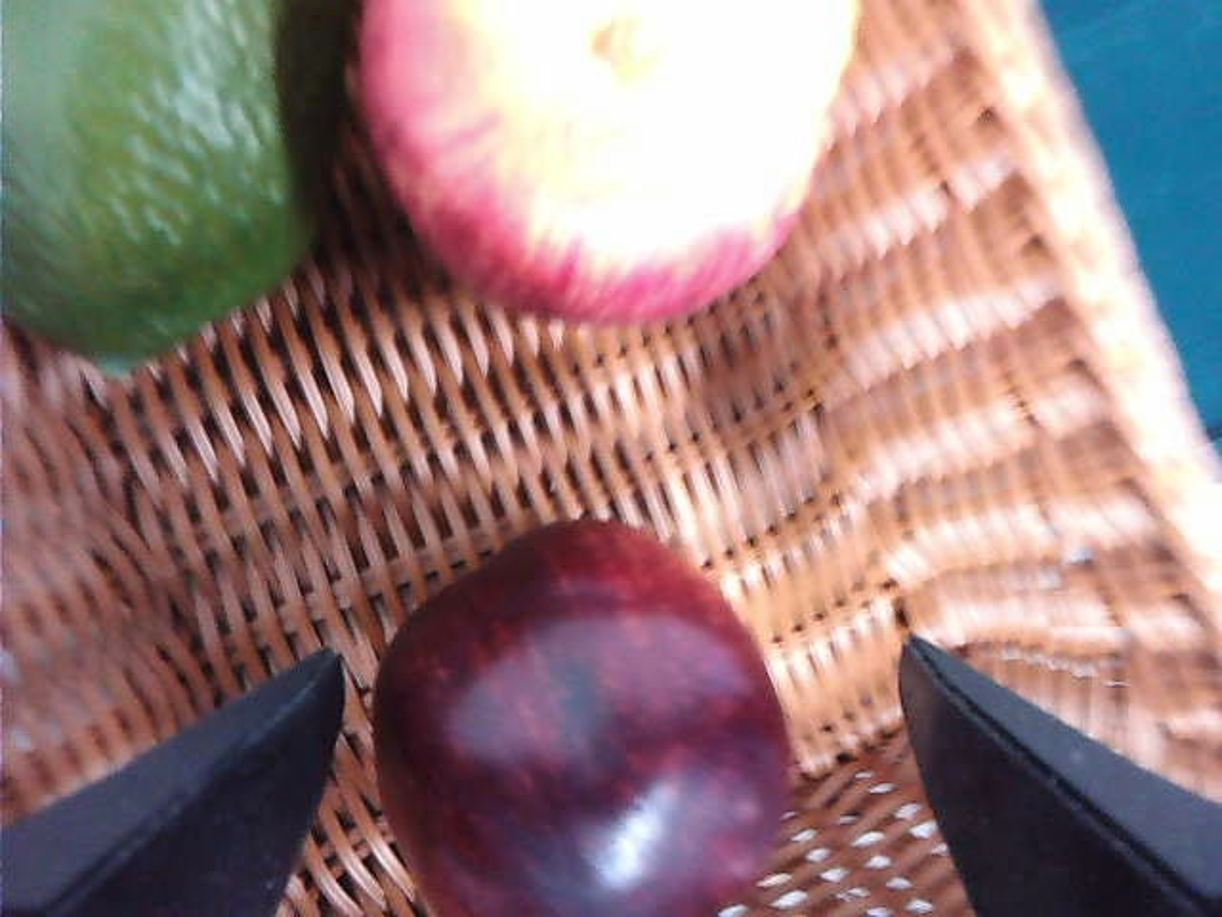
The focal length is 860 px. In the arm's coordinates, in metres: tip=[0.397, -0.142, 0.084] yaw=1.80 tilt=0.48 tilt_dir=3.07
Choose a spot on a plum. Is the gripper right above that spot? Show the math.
Plum: pixel (585, 725)
Spot straight below the gripper: (632, 668)
Error right in the picture: about -0.008 m
Error up in the picture: about -0.005 m
Picture right, in the arm's axes = (cos(yaw), sin(yaw)) = (cos(1.80), sin(1.80)) = (-0.227, 0.974)
Picture up, in the arm's axes = (-sin(yaw), cos(yaw)) = (-0.974, -0.227)
Move = error right * picture right + error up * picture up = -0.008 * (-0.227, 0.974) + (-0.005) * (-0.974, -0.227) = (0.007, -0.007) m
Target = tip + move = (0.397, -0.142) + (0.007, -0.007) = (0.404, -0.149) m
Length of the move = sqrt(0.007^2 + (-0.007)^2) = 0.010 m
Lined up (within 0.02 m)? 0.010 < 0.02, so yes
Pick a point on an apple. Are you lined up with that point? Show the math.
Apple: pixel (604, 146)
Spot straight below the gripper: (632, 668)
Error right in the picture: about -0.007 m
Error up in the picture: about 0.067 m
Picture right, in the arm's axes = (cos(yaw), sin(yaw)) = (cos(1.80), sin(1.80)) = (-0.227, 0.974)
Picture up, in the arm's axes = (-sin(yaw), cos(yaw)) = (-0.974, -0.227)
Move = error right * picture right + error up * picture up = -0.007 * (-0.227, 0.974) + 0.067 * (-0.974, -0.227) = (-0.064, -0.022) m
Target = tip + move = (0.397, -0.142) + (-0.064, -0.022) = (0.333, -0.164) m
Length of the move = sqrt((-0.064)^2 + (-0.022)^2) = 0.068 m
Lined up (within 0.02 m)? 0.068 >= 0.02, so no
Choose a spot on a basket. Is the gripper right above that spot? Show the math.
Basket: pixel (955, 480)
Spot straight below the gripper: (632, 668)
Error right in the picture: about 0.065 m
Error up in the picture: about 0.029 m
Picture right, in the arm's axes = (cos(yaw), sin(yaw)) = (cos(1.80), sin(1.80)) = (-0.227, 0.974)
Picture up, in the arm's axes = (-sin(yaw), cos(yaw)) = (-0.974, -0.227)
Move = error right * picture right + error up * picture up = 0.065 * (-0.227, 0.974) + 0.029 * (-0.974, -0.227) = (-0.043, 0.057) m
Target = tip + move = (0.397, -0.142) + (-0.043, 0.057) = (0.354, -0.085) m
Length of the move = sqrt((-0.043)^2 + 0.057^2) = 0.071 m
Lined up (within 0.02 m)? 0.071 >= 0.02, so no
